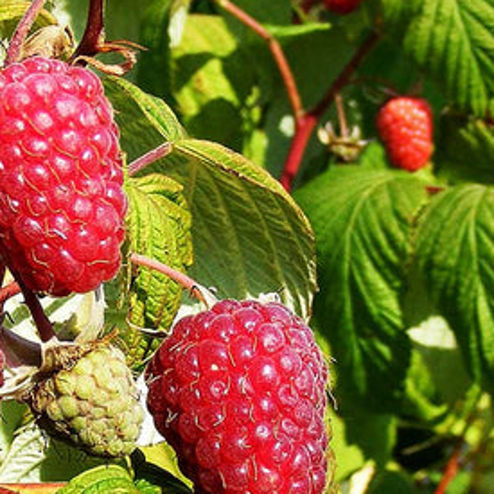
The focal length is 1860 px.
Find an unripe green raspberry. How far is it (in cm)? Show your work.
Position in the image: (88, 399)
Edge pixels: (47, 347), (130, 451)
Size in pixels = √((130 − 47)² + (451 − 347)²) = 133 px
Physical size ≈ 1.3 cm
Distance = focal length × physical size ÷ size in pixels = 1860 × 1.3 ÷ 133 = 18.2 cm
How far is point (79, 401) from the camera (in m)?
0.177
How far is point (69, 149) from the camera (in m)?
0.172
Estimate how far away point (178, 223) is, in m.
0.209
